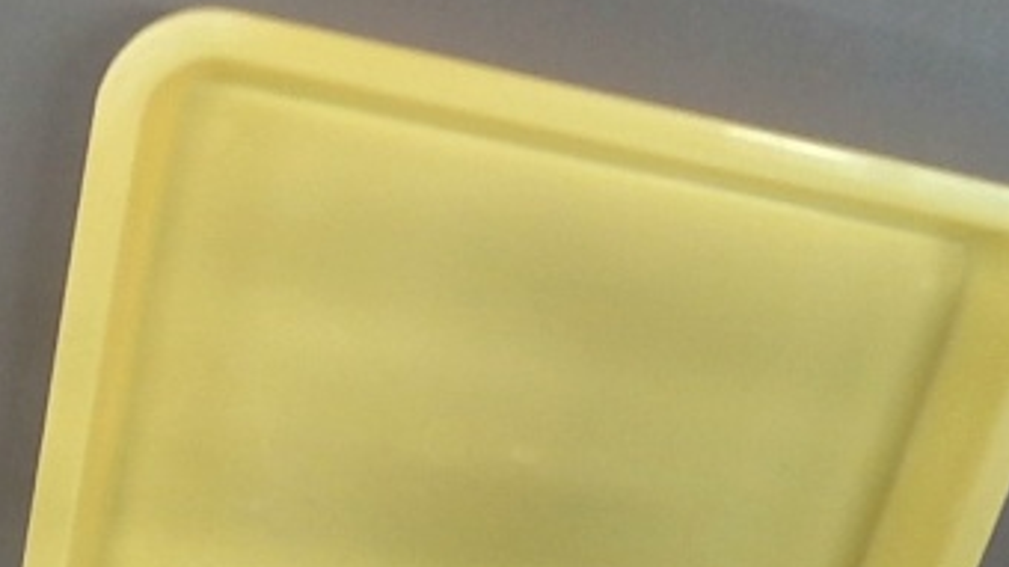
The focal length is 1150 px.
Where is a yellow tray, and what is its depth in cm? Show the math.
Location: (485, 399)
Edges: (58, 361), (983, 546)
Size in the image = sqrt((983 - 58)^2 + (546 - 361)^2) = 943 px
Real size ≈ 33.0 cm
Distance = focal length * real size / size in the image = 1150 * 33.0 / 943 = 40.2 cm
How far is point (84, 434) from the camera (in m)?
0.38
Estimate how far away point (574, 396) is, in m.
0.41
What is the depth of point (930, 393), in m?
0.42
